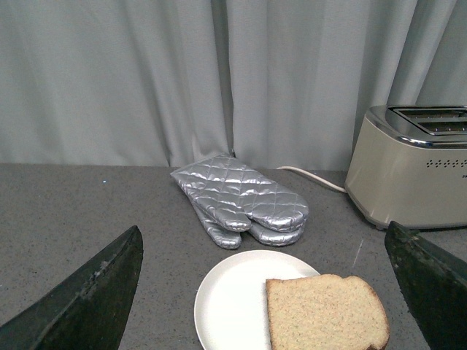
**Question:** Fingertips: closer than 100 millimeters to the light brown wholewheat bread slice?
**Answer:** no

